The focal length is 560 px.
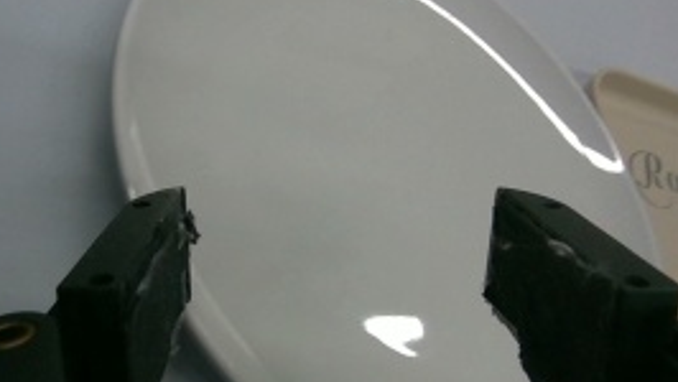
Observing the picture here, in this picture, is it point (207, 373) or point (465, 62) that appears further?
point (465, 62)

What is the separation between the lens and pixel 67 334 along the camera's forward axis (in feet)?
0.216

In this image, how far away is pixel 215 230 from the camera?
0.146 meters

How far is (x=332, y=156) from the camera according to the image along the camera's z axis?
18.3 cm

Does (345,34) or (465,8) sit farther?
(465,8)

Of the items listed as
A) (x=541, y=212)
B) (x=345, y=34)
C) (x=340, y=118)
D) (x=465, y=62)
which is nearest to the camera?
(x=541, y=212)

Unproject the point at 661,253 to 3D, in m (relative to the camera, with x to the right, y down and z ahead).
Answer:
(0.147, 0.029, 0.264)

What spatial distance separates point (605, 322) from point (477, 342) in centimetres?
11.1

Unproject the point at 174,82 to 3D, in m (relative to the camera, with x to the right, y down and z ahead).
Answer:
(-0.049, -0.032, 0.161)

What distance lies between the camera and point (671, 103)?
14.27 inches

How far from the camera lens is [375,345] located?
0.515ft

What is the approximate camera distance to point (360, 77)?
211mm

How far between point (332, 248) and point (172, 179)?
0.051 m

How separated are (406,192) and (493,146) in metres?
0.062

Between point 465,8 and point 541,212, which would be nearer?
point 541,212

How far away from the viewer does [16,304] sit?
0.112 metres

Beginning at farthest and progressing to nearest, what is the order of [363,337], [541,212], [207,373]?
1. [363,337]
2. [207,373]
3. [541,212]

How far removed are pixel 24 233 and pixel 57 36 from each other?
0.196ft

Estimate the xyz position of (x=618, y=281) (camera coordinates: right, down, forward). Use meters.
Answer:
(0.035, 0.011, 0.072)

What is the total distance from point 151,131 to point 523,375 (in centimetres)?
13.9

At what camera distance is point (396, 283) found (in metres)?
0.172

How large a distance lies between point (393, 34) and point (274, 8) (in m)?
0.059

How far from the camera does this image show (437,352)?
0.168 m
